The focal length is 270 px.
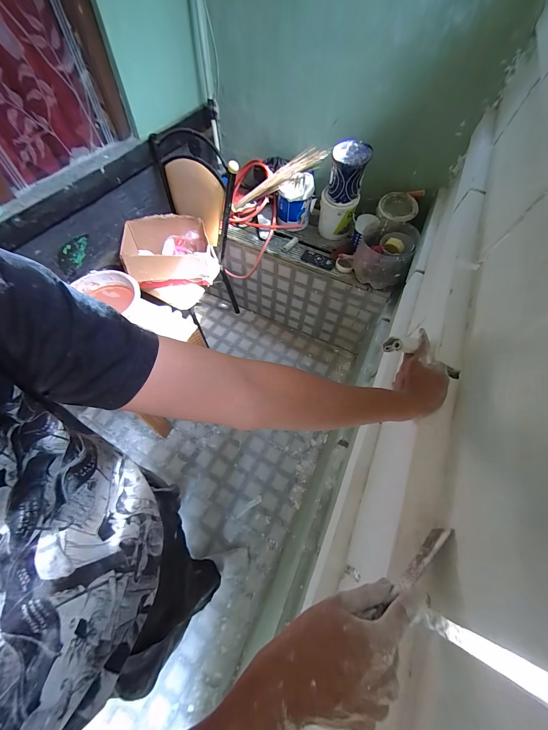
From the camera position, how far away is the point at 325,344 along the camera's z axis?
1742 millimetres

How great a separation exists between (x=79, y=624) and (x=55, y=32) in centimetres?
133.4

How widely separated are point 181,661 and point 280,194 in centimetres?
204.3

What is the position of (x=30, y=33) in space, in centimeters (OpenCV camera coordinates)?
(-62.4, -85.1, 68.4)

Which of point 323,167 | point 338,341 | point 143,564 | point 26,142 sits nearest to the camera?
point 143,564

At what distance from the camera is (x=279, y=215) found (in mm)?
1418

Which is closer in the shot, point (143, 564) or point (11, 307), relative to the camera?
point (11, 307)

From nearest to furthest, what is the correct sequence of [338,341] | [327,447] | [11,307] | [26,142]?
[11,307] → [26,142] → [327,447] → [338,341]

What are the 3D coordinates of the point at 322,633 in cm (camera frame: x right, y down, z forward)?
(4.3, 23.4, 23.3)

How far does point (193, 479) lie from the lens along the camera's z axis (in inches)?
52.85

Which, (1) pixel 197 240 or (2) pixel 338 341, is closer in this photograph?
(1) pixel 197 240

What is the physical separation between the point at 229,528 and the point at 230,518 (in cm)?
4.1

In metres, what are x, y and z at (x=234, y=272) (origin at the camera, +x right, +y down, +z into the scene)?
(-0.238, -0.554, 1.593)

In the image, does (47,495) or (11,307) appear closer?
(11,307)

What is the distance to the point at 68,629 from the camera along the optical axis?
0.680ft

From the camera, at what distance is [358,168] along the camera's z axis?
1104 mm

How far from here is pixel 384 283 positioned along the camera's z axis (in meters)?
1.213

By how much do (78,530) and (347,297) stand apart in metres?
1.353

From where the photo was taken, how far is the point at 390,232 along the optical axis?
119.4 cm

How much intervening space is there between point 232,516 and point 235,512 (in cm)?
2.1

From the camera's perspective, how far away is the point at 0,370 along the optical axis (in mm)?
190

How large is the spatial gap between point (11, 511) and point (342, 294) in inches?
54.51

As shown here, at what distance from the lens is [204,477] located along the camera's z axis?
1.350 meters
